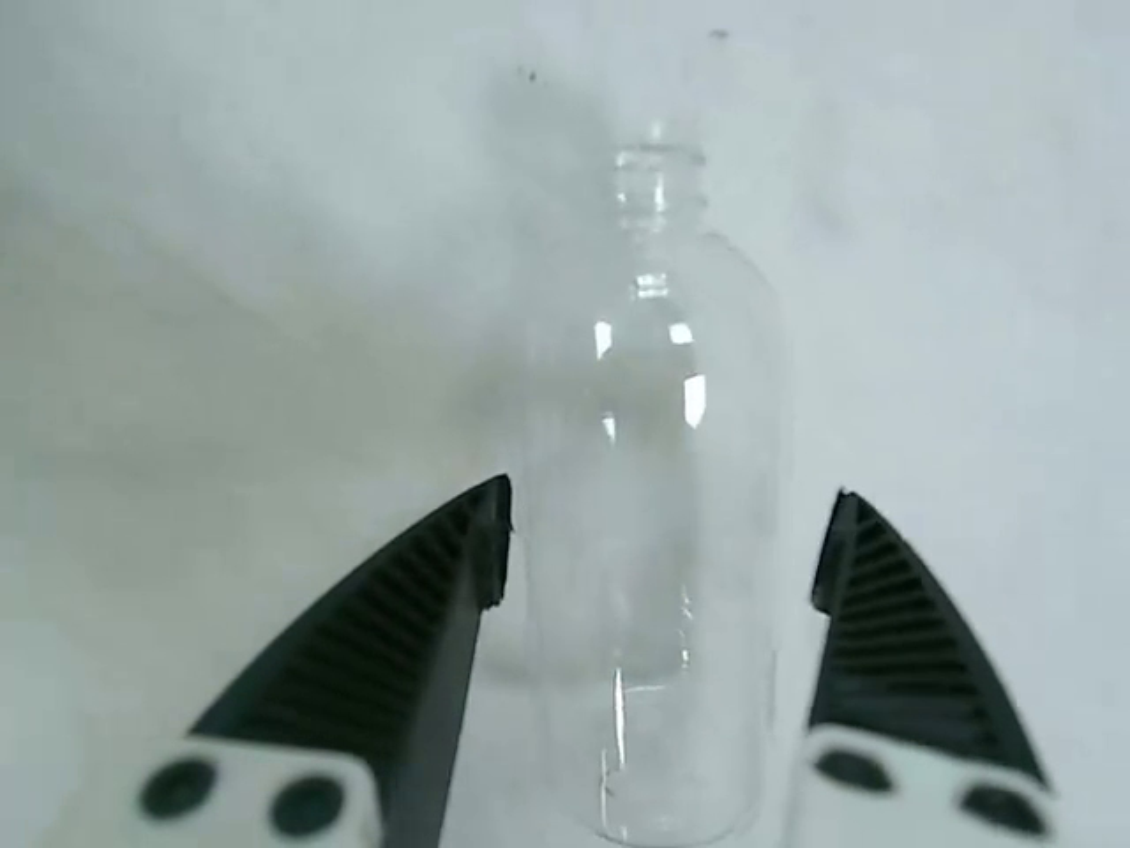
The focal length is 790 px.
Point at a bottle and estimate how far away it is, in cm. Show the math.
Position in the image: (654, 384)
Edges: (522, 417), (782, 427)
Apparent size = √((782 - 522)² + (427 - 417)²) = 260 px
Actual size ≈ 5.1 cm
Distance = focal length · actual size / apparent size = 790 · 5.1 / 260 = 15.5 cm
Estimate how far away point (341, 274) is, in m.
0.14
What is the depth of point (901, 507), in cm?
16.5
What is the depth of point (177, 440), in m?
0.15
